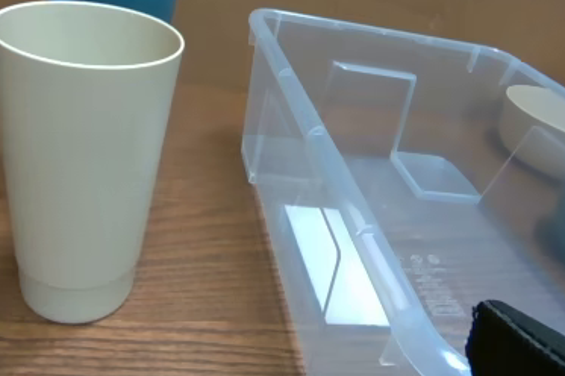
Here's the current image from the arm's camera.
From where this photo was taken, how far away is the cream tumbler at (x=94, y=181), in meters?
Around 0.229 meters

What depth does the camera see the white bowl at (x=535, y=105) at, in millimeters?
Around 450 millimeters

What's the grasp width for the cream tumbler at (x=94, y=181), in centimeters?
Around 7.4 centimeters

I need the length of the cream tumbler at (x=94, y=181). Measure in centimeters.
Around 17.6 centimeters

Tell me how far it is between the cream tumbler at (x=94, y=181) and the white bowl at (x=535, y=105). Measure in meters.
Around 0.412 meters

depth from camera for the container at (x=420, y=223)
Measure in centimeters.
Around 44.0 centimeters

